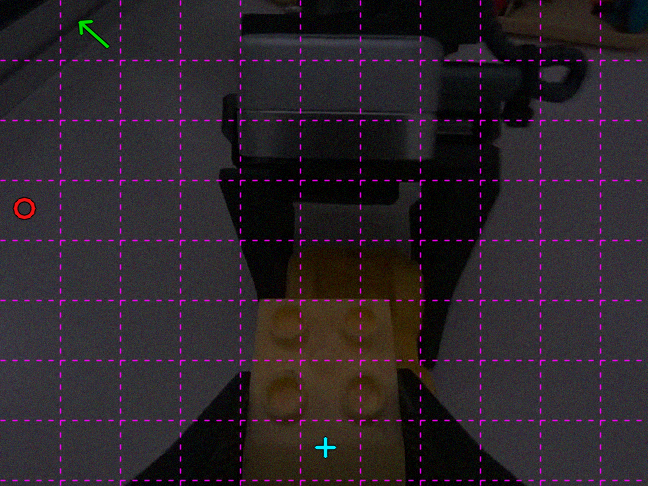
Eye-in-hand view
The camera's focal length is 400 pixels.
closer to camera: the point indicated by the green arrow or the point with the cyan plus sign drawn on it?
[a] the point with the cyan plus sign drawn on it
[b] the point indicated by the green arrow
a
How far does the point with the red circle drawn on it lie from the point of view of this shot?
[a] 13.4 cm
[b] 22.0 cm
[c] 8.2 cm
b
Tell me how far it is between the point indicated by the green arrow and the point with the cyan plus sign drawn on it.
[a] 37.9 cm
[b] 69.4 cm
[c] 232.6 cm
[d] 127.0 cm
a
